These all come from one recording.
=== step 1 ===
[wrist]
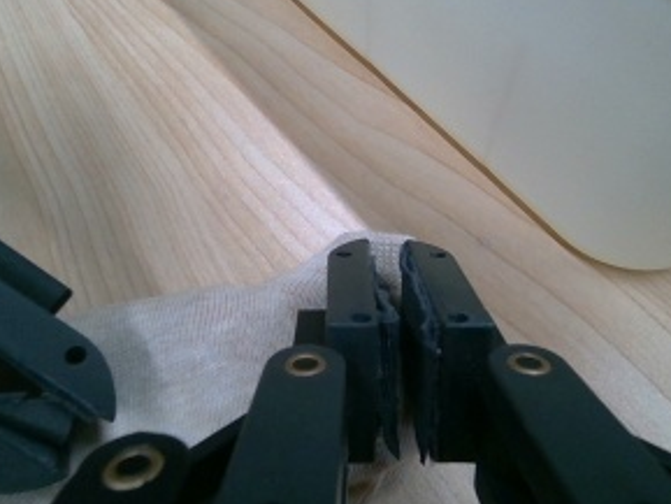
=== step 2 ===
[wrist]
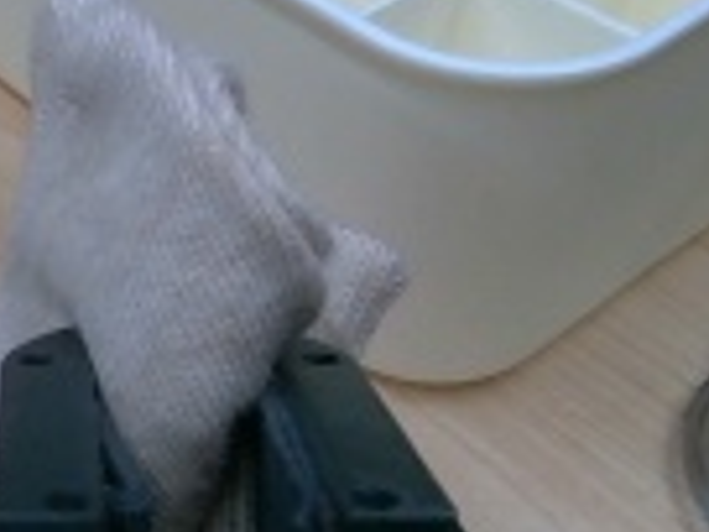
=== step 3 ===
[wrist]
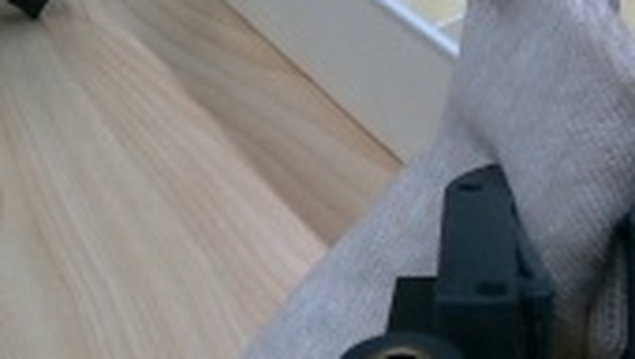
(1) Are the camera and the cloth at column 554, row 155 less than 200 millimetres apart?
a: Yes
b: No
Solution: a
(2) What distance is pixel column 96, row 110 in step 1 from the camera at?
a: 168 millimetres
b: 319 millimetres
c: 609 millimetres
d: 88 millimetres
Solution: a
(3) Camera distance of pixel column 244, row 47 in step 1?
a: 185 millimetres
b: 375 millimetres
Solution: a
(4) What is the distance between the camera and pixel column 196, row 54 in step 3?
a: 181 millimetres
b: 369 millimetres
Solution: b
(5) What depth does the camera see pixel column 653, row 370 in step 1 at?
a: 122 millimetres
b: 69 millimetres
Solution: a
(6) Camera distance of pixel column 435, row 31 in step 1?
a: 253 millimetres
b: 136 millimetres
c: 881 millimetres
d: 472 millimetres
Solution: b
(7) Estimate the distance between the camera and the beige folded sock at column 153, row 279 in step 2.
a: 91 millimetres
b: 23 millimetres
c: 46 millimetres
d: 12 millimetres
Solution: a
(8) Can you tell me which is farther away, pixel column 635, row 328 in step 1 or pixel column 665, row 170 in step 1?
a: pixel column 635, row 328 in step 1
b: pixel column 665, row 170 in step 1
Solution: a
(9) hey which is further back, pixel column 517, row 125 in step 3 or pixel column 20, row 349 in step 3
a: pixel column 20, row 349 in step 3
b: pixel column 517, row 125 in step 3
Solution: a
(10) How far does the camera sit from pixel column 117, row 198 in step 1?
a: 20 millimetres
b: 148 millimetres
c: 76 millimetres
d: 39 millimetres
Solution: b
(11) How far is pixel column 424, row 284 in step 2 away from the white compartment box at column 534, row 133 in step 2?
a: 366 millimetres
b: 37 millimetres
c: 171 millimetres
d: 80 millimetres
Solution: b
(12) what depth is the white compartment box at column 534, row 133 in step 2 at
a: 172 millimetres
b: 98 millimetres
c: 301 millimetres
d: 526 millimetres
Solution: a
